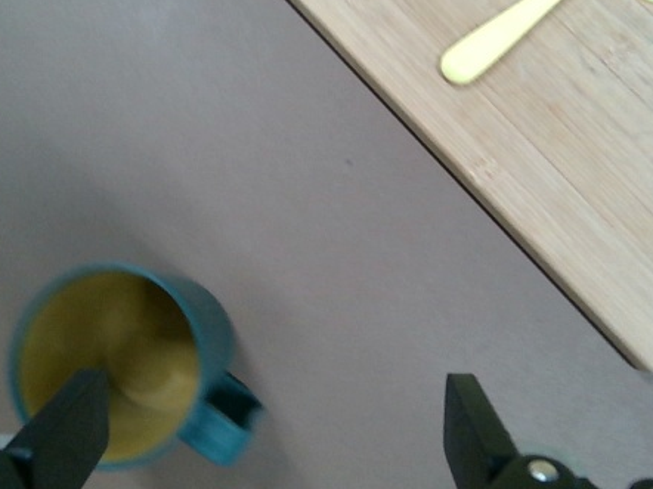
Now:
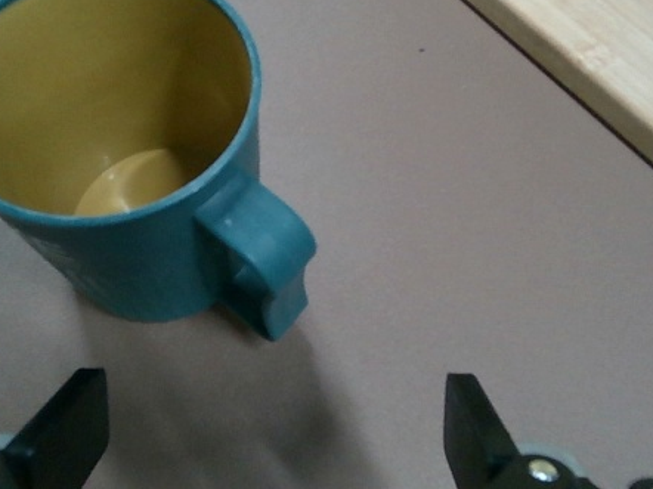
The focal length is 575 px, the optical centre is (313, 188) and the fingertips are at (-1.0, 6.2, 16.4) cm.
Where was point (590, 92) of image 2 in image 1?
[480, 199]
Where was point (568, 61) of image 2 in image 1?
[463, 175]
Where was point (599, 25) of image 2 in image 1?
[491, 138]
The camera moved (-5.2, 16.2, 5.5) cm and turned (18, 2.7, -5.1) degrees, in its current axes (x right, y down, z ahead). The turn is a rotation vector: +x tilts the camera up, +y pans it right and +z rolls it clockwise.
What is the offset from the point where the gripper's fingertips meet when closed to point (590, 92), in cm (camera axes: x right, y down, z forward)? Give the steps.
In image 1: (480, 199)
Lens distortion: small
Corrected for the turn = (480, 199) rotated by (-18, -2.7, 5.1) degrees = (450, 400)
Shift in y = 400 - 92 = 308 px
Pixels from centre = 400 - 188 = 212 px
Depth = (focal length * move down - pixels from centre * move ahead) / shift = (575 * 16.2 - 212 * 5.5) / 308 = (9315 - 1166) / 308 = 8149 / 308 = 26.5 cm
Right of the camera: about 12.9 cm
Down from the camera: about -4.5 cm
Offset = (right, down, depth) - fingertips = (12.9, -4.5, 26.5) - (-1.0, 6.2, 16.4) = (13.9, -10.7, 10.1) cm
Would closing now pinch that exact spot? no
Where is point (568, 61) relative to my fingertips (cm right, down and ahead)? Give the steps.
In image 1: (463, 175)
Lens distortion: small
Corrected for the turn = (463, 175) rotated by (-18, -2.7, 5.1) degrees = (433, 372)
Shift in y = 372 - 61 = 311 px
Pixels from centre = 372 - 188 = 184 px
Depth = (focal length * move down - pixels from centre * move ahead) / shift = (575 * 16.2 - 184 * 5.5) / 311 = (9315 - 1012) / 311 = 8303 / 311 = 26.7 cm
Right of the camera = (x - centre x) * depth / focal length = (568 - 313) * 26.7 / 575 = 11.8 cm
Down from the camera = (y - centre y) * depth / focal length = (61 - 188) * 26.7 / 575 = -5.9 cm
Offset = (right, down, depth) - fingertips = (11.8, -5.9, 26.7) - (-1.0, 6.2, 16.4) = (12.8, -12.1, 10.3) cm
Would closing now pinch that exact spot? no
